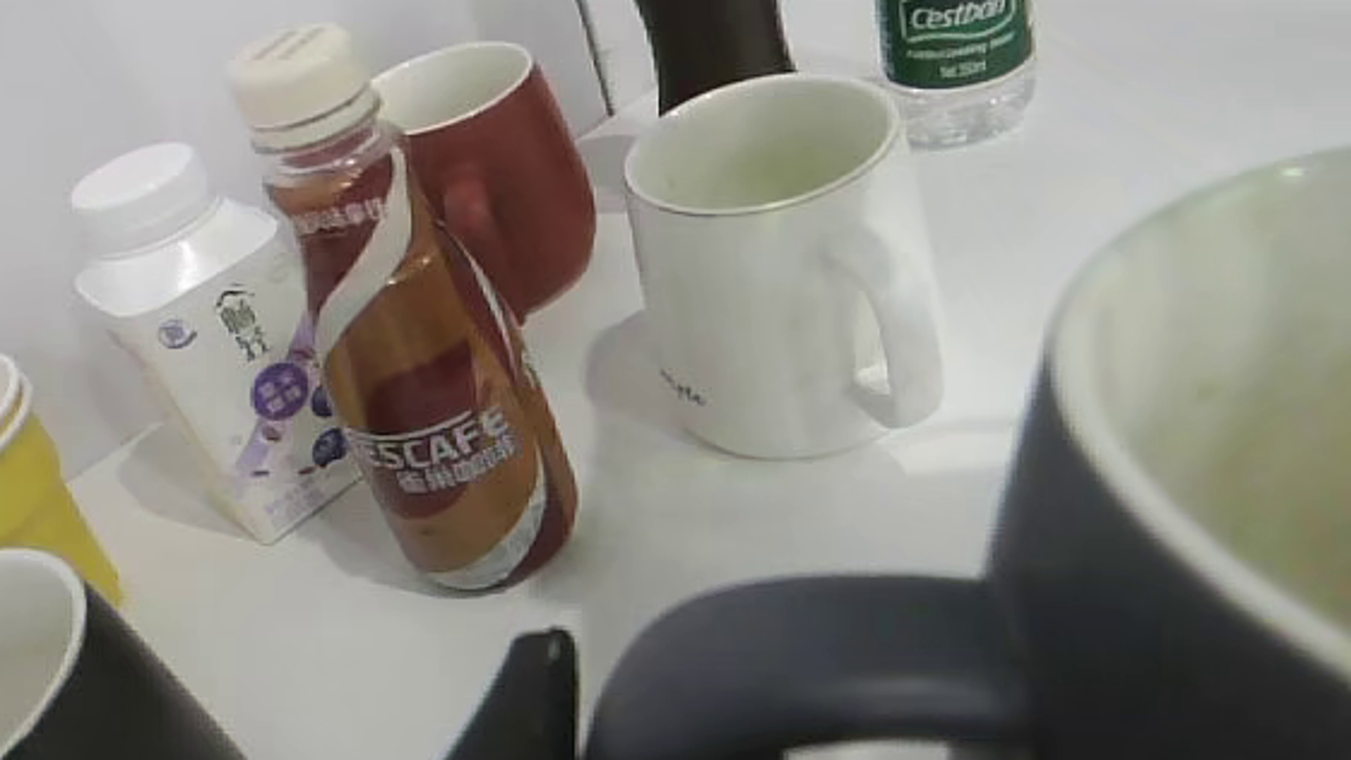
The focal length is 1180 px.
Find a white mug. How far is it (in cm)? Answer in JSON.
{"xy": [787, 263], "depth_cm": 32.1}
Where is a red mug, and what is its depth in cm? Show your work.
Pixel: (496, 167)
Endpoints: (435, 50), (572, 285)
Size in the image = sqrt((572 - 435)^2 + (285 - 50)^2) = 272 px
Actual size ≈ 11.0 cm
Distance = focal length * actual size / size in the image = 1180 * 11.0 / 272 = 47.7 cm
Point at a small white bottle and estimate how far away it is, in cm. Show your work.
Pixel: (212, 352)
Endpoints: (115, 160), (341, 495)
Size in the image = sqrt((341 - 115)^2 + (495 - 160)^2) = 404 px
Actual size ≈ 12.9 cm
Distance = focal length * actual size / size in the image = 1180 * 12.9 / 404 = 37.7 cm
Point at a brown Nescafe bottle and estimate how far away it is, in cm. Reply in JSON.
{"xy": [414, 361], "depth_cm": 30.6}
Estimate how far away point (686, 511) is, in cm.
35.8
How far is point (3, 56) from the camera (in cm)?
40.7
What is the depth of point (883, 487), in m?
0.343
